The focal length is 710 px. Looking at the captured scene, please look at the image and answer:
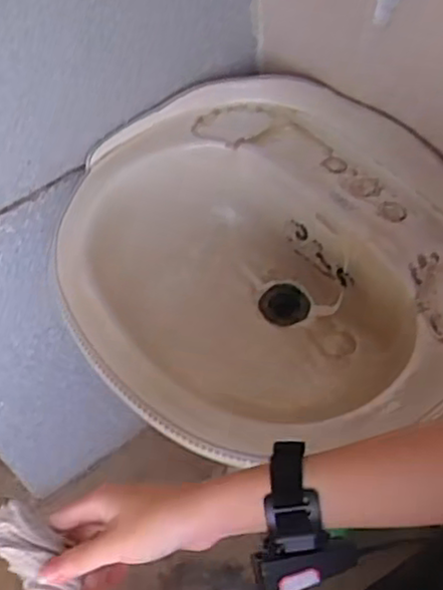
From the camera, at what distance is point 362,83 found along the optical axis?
36.92 inches

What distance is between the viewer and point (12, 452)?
1258 millimetres

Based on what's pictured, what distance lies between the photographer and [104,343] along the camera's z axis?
0.776m

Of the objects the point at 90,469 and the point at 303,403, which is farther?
the point at 90,469

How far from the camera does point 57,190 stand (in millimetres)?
958

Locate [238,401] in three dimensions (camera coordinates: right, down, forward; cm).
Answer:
(2.0, 12.5, 82.3)

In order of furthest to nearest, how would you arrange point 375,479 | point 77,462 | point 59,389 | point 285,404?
1. point 77,462
2. point 59,389
3. point 285,404
4. point 375,479

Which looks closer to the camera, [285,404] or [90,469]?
[285,404]

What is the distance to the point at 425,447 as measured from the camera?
0.455 metres

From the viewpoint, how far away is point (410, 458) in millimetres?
454

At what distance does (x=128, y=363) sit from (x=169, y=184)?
29.0 centimetres

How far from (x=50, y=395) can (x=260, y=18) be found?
0.711m

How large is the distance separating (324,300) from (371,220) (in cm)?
14.8

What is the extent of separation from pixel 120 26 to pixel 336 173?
31.6 cm

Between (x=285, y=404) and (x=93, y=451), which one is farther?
(x=93, y=451)

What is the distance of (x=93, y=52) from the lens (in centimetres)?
87.3

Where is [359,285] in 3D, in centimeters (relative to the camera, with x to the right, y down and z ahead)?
(16.6, -1.1, 85.7)

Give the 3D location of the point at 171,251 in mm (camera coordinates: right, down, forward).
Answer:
(-69, -59, 981)

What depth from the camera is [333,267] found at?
907 millimetres

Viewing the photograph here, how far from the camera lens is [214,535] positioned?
0.460m

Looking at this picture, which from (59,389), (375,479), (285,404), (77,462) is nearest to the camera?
(375,479)

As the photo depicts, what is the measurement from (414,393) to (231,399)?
0.738 feet

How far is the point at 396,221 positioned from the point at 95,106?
1.327 ft
